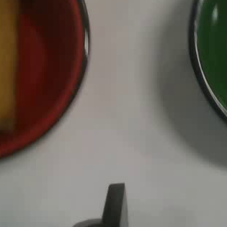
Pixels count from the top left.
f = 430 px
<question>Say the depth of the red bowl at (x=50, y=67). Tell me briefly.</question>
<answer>It's 31.8 centimetres away.</answer>
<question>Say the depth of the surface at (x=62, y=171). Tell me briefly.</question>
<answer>It's 31.9 centimetres away.</answer>
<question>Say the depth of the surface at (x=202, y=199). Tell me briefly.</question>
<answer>It's 31.7 centimetres away.</answer>
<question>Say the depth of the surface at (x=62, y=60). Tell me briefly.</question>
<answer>It's 30.8 centimetres away.</answer>
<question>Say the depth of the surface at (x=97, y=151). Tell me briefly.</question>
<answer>It's 31.9 centimetres away.</answer>
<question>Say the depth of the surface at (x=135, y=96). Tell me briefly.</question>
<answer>It's 32.0 centimetres away.</answer>
